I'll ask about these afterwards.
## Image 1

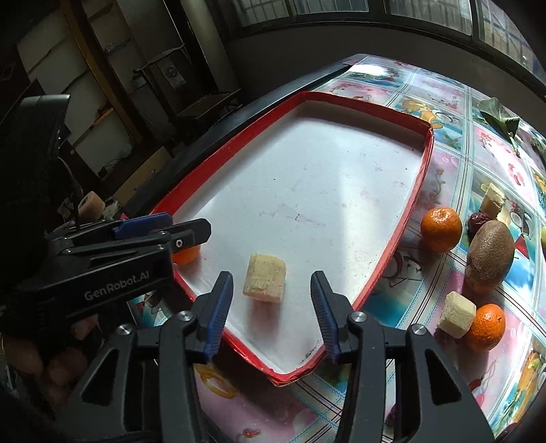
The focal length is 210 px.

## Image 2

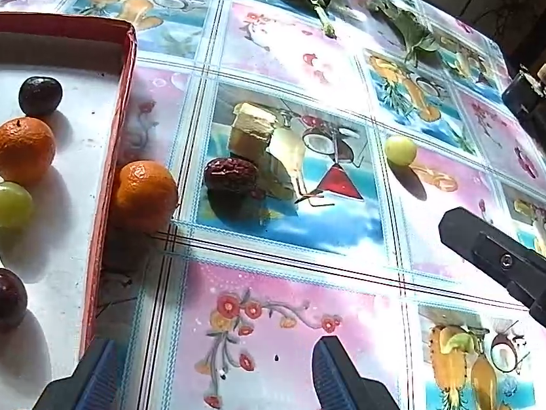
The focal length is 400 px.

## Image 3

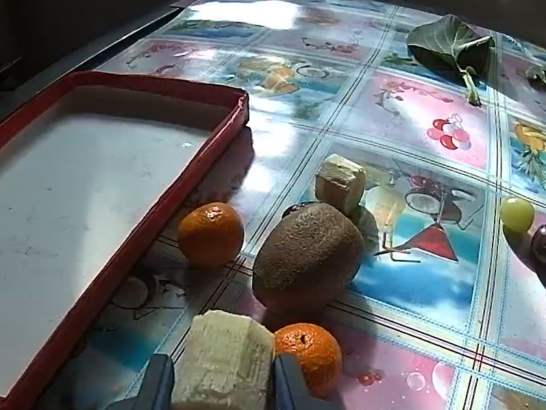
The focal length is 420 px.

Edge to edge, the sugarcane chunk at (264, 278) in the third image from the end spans 2.5 centimeters.
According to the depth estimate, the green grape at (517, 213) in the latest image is 21.9 centimeters from the camera.
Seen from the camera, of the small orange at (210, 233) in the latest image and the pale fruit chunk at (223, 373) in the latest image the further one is the small orange.
